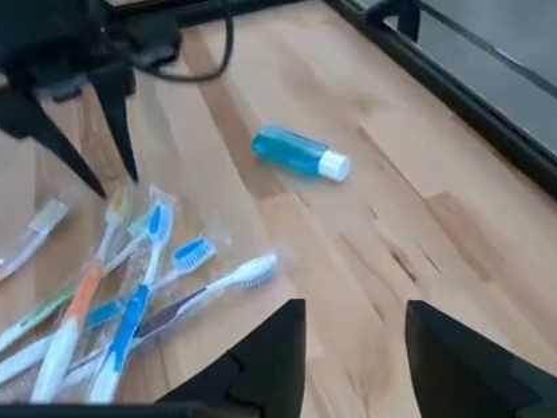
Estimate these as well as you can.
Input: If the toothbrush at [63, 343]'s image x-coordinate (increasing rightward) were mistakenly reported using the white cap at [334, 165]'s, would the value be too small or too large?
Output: Too large
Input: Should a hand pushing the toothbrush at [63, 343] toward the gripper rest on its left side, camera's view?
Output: Yes
